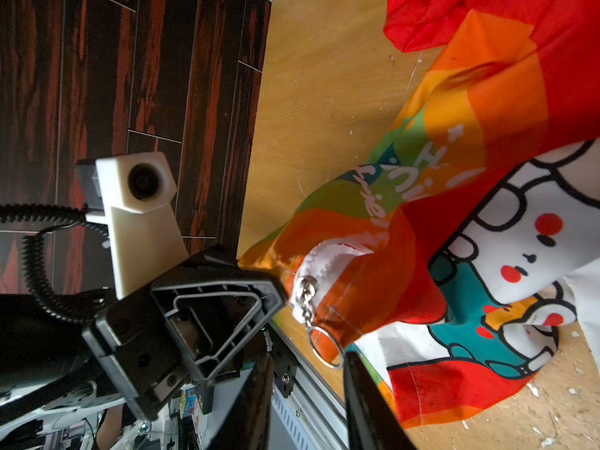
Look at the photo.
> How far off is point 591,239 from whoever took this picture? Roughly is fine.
5 inches
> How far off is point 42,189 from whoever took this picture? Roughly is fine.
20 inches
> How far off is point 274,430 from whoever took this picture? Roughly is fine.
19 inches
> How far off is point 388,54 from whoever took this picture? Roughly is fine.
13 inches
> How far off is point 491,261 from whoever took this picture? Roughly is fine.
6 inches
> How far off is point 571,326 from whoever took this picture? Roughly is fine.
7 inches
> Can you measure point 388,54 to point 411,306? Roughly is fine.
12 inches
